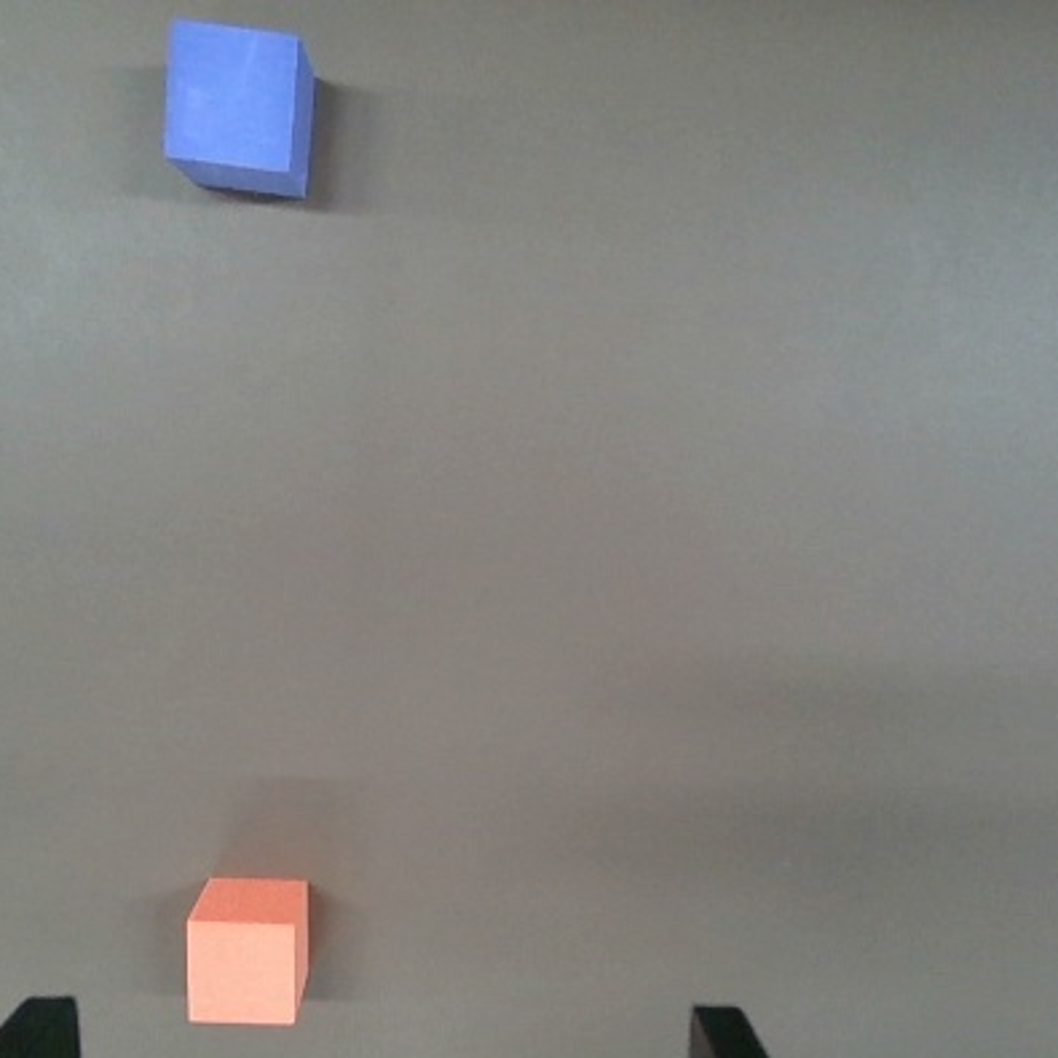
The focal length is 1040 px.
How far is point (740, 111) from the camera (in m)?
0.542
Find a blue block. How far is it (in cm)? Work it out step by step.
Pixel: (237, 81)
Edge pixels: (167, 104), (312, 112)
Apparent span = sqrt((312 - 167)^2 + (112 - 104)^2) = 145 px
Real span ≈ 6.7 cm
Distance = focal length * real span / apparent span = 1040 * 6.7 / 145 = 48.1 cm
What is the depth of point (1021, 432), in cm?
58.2
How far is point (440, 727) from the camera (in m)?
0.613
